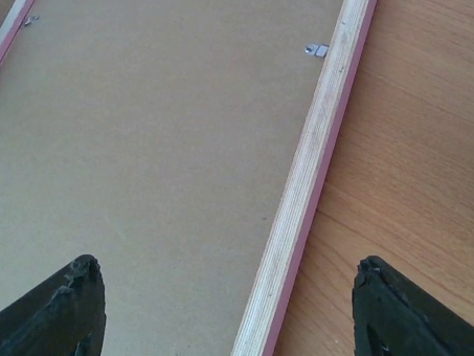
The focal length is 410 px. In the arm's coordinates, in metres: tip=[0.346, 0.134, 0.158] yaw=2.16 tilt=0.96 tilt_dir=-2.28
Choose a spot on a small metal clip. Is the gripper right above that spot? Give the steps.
Small metal clip: pixel (316, 49)
Spot straight below the gripper: (325, 297)
Gap right in the image ≈ 0.011 m (as if seen from straight overhead; perspective puts the point's pixel left of the landing spot)
Gap up in the image ≈ 0.153 m
Image right, in the arm's axes = (cos(yaw), sin(yaw)) = (cos(2.16), sin(2.16)) = (-0.556, 0.831)
Image up, in the arm's axes = (-sin(yaw), cos(yaw)) = (-0.831, -0.556)
Move = gap right × image right + gap up × image up = 0.011 × (-0.556, 0.831) + 0.153 × (-0.831, -0.556) = (-0.133, -0.076) m
Target = tip + move = (0.346, 0.134) + (-0.133, -0.076) = (0.213, 0.058) m
Length of the move = √((-0.133)² + (-0.076)²) = 0.153 m
Lined up (within 0.02 m)? 0.153 ≥ 0.02, so no
